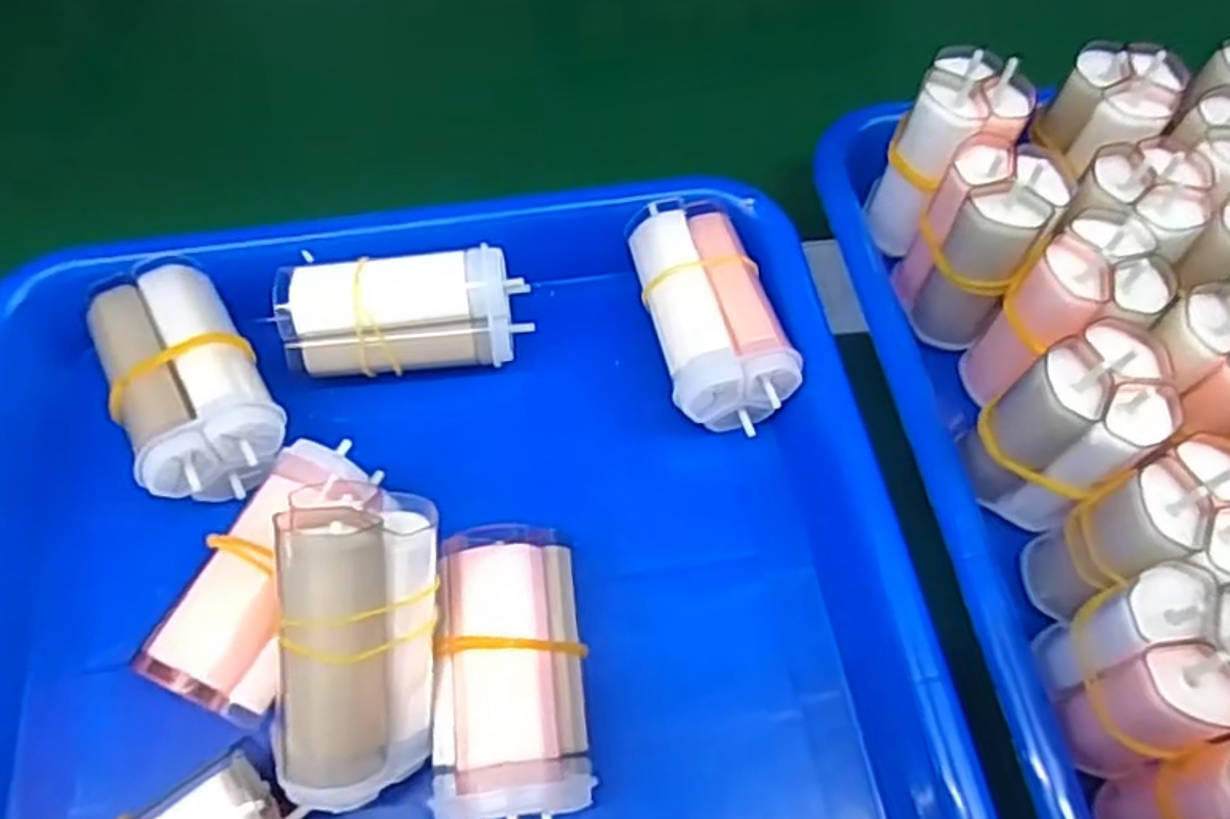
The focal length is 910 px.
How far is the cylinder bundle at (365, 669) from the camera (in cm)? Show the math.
Opposite edges: (344, 485), (342, 813)
Physical size ~ 7.8 cm
Size in pixels = sqrt((344 - 342)**2 + (813 - 485)**2) = 328 px
Depth = focal length * physical size / size in pixels = 910 * 7.8 / 328 = 21.6 cm
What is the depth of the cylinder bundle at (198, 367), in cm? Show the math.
Opposite edges: (136, 274), (242, 499)
Physical size ~ 7.0 cm
Size in pixels = sqrt((242 - 136)**2 + (499 - 274)**2) = 249 px
Depth = focal length * physical size / size in pixels = 910 * 7.0 / 249 = 25.6 cm
